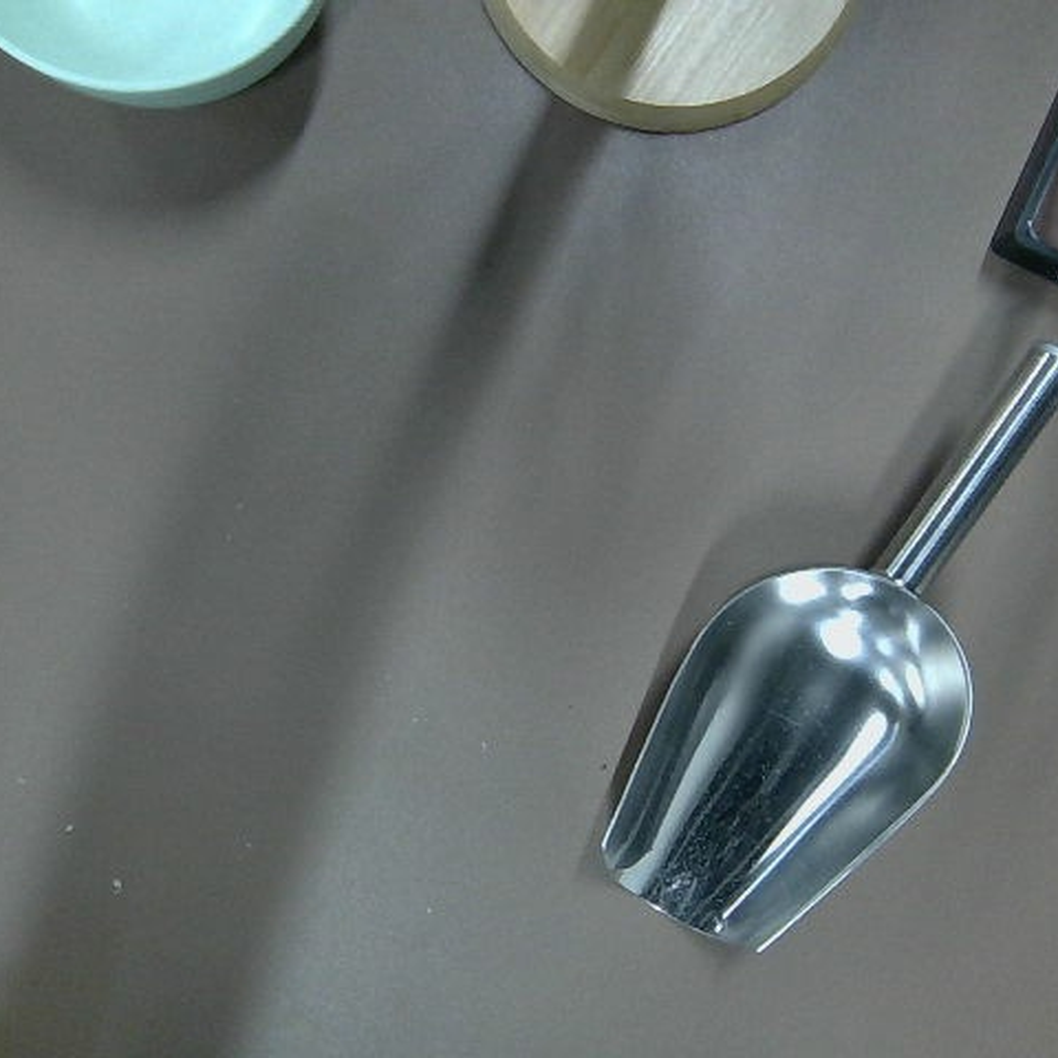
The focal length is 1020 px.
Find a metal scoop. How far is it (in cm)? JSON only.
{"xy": [812, 721], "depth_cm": 36.0}
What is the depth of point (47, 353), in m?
0.37
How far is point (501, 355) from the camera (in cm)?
37.9
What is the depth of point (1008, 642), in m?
0.39
